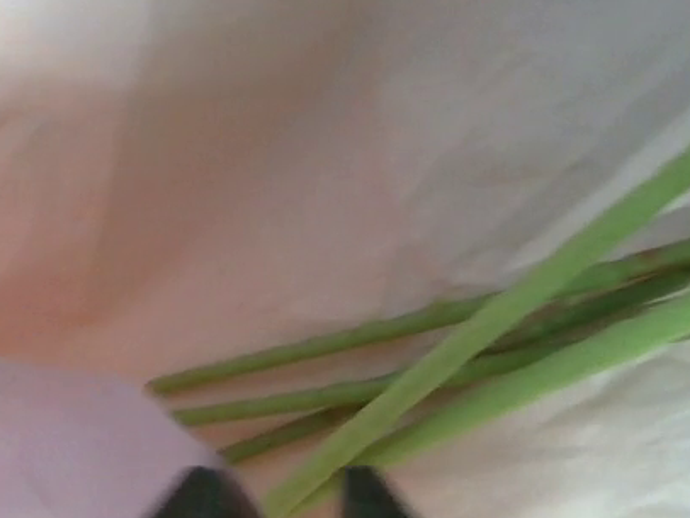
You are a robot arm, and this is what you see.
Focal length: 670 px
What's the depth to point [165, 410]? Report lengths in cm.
19.1 cm
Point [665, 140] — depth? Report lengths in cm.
14.4 cm
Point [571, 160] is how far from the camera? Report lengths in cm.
15.1 cm
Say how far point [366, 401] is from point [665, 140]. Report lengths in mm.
88 mm
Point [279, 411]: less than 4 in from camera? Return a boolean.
False
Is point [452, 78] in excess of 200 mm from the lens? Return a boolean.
False
